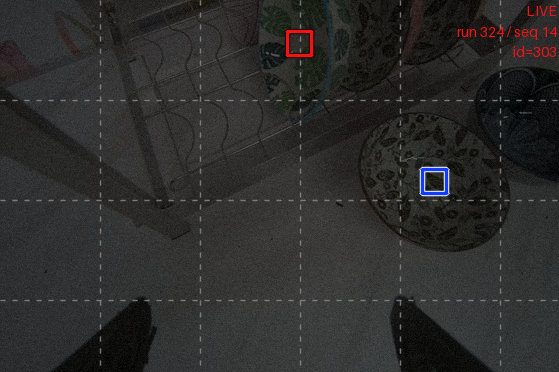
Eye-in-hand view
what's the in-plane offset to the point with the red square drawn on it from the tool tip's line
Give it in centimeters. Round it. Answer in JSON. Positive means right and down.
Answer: {"right_cm": 3, "down_cm": -9}
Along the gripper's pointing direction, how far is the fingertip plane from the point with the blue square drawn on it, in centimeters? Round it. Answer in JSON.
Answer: {"estimate_cm": 15}
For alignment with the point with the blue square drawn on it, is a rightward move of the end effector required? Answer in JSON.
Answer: {"estimate": true}
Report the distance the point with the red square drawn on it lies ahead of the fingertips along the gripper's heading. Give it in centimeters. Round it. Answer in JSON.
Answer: {"estimate_cm": 24}
